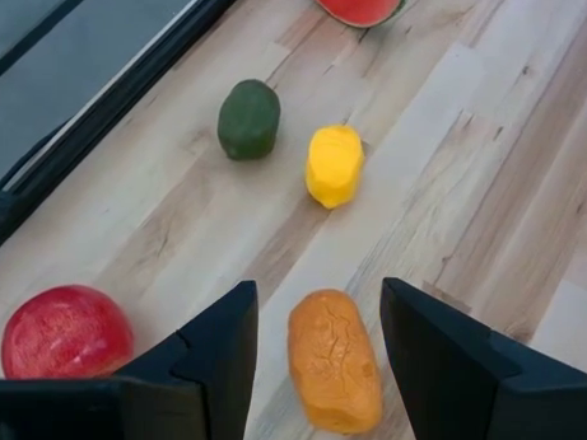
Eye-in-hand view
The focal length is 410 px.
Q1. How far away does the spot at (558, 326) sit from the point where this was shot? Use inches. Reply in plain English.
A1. The spot at (558, 326) appears at a camera distance of 12.0 inches.

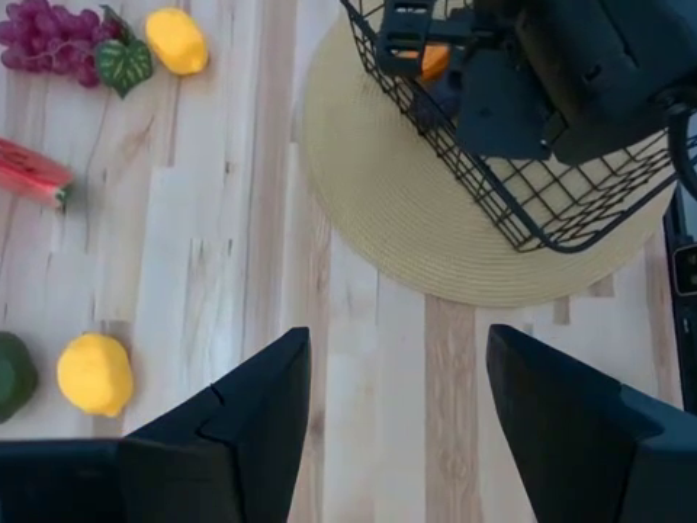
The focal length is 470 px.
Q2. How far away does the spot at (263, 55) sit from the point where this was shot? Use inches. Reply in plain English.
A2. The spot at (263, 55) appears at a camera distance of 19.1 inches.

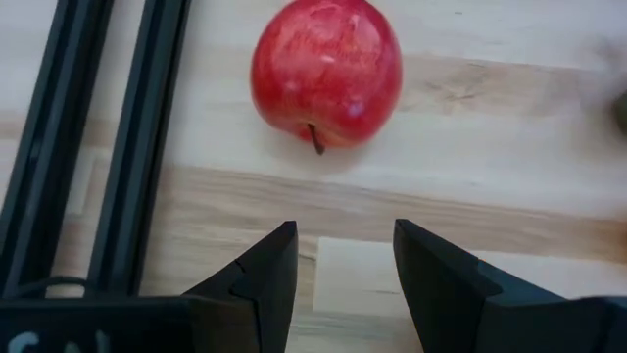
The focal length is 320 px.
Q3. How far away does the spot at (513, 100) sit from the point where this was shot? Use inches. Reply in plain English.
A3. The spot at (513, 100) appears at a camera distance of 8.6 inches.

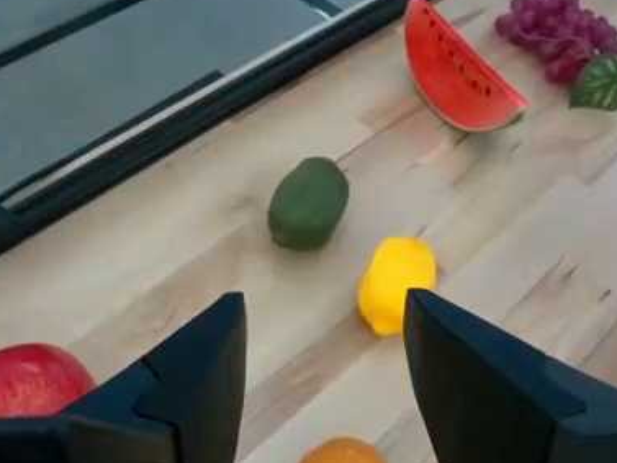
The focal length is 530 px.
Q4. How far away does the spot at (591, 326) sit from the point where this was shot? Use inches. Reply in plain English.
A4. The spot at (591, 326) appears at a camera distance of 14.8 inches.

